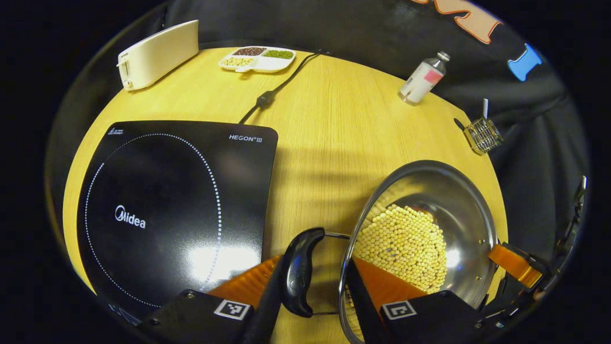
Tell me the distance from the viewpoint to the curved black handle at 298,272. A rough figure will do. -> 11 centimeters
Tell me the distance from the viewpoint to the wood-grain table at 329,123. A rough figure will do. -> 28 centimeters
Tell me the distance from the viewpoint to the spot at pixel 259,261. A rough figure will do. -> 12 centimeters
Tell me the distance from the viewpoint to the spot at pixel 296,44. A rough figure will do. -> 43 centimeters
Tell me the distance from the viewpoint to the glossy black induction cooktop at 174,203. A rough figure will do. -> 12 centimeters
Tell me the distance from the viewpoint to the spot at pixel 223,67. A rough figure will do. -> 30 centimeters
